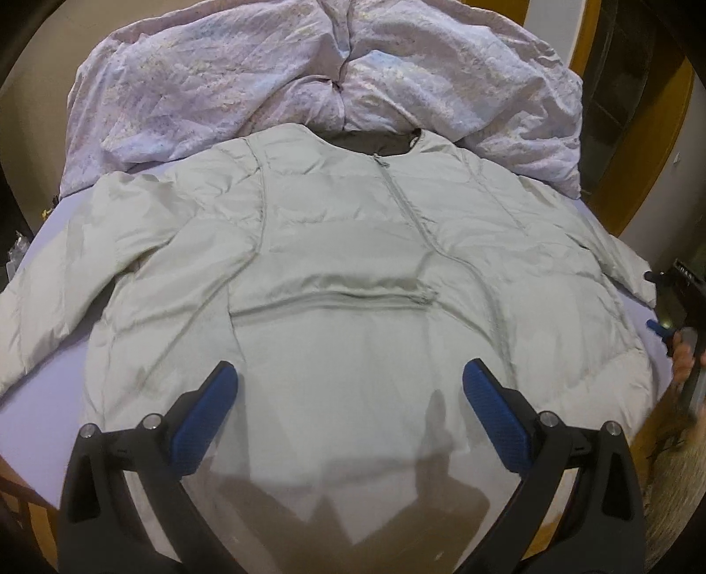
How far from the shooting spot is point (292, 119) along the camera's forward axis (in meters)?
0.363

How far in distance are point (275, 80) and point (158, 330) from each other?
39.2cm

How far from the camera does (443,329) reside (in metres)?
0.155

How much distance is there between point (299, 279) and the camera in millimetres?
155

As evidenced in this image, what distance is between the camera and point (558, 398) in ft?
0.452

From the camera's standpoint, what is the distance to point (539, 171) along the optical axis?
43.6 cm

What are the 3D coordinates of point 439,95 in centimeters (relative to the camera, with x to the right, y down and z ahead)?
(14.8, -32.3, 35.7)

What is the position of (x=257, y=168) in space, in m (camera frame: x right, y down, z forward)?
(-0.115, -0.145, 0.297)

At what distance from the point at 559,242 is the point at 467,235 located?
15.1cm

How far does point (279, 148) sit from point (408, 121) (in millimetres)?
218

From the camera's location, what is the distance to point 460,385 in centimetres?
13.4

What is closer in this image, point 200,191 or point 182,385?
point 182,385

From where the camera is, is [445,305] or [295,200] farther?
[295,200]

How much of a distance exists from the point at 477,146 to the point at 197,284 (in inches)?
19.71

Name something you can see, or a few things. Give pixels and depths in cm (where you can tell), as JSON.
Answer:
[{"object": "pale grey puffer jacket", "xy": [353, 283], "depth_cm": 16.0}, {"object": "lavender bed sheet", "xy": [58, 389]}, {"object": "crumpled floral duvet", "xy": [309, 75], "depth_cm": 33.9}]

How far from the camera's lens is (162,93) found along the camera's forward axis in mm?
271

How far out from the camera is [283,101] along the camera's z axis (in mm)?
343

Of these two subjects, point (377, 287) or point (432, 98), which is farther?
point (432, 98)
